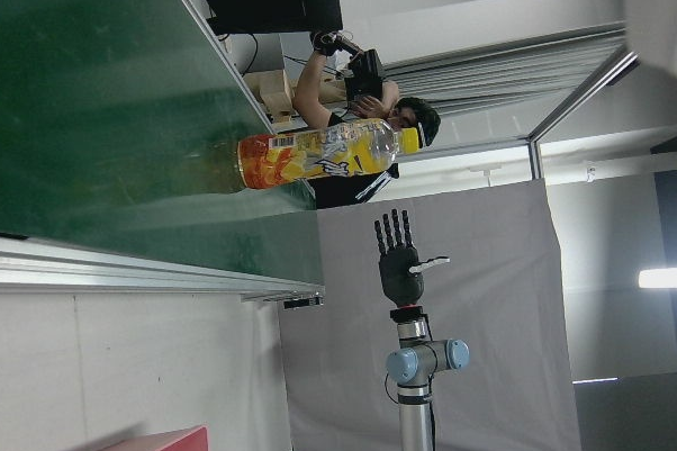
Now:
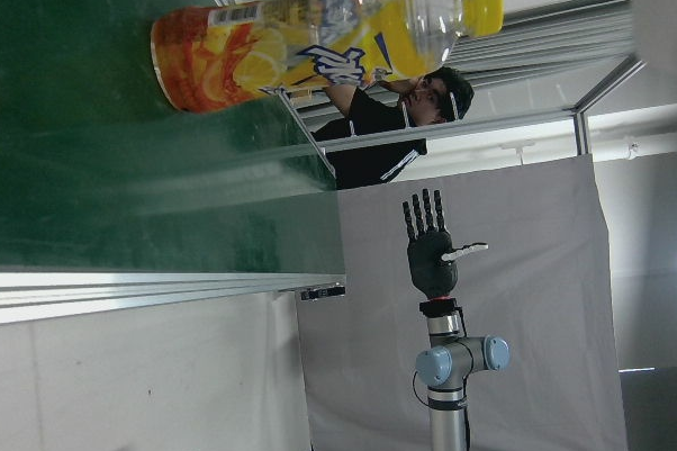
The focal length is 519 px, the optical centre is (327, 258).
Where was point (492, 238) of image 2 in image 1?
[455, 254]
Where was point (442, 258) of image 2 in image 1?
[410, 270]
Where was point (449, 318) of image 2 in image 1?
[416, 324]
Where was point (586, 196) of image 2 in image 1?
[539, 215]
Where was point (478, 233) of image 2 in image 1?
[443, 249]
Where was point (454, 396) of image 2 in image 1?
[421, 392]
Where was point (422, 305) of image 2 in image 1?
[392, 312]
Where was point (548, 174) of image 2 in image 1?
[505, 196]
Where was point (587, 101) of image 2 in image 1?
[540, 131]
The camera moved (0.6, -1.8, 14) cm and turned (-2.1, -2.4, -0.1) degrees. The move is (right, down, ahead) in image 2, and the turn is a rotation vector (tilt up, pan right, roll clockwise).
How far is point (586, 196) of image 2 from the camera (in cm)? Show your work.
In image 1: (539, 215)
Lens distortion: small
With the camera's turn undone = (539, 215) rotated by (2.1, 2.4, 0.1) degrees = (566, 195)
Disparity in x = 566 - 586 = -20 px
Pixels from centre = 566 - 327 = 239 px
Depth = (focal length · move right - pixels from centre · move ahead) / disparity = (519 · 0.6 - 239 · 14) / (-20) = (311.4 - 3346) / (-20) = -3034.6 / (-20) = 151.7 cm
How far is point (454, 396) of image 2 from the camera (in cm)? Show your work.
In image 1: (421, 392)
Lens distortion: small
With the camera's turn undone = (421, 392) rotated by (2.1, 2.4, 0.1) degrees = (442, 373)
Disparity in y = 373 - 396 = -23 px
Pixels from centre = 373 - 258 = 115 px
Depth = (focal length · move down - pixels from centre · move ahead) / disparity = (519 · (-1.8) - 115 · 14) / (-23) = (-934.2 - 1610) / (-23) = -2544.2 / (-23) = 110.6 cm
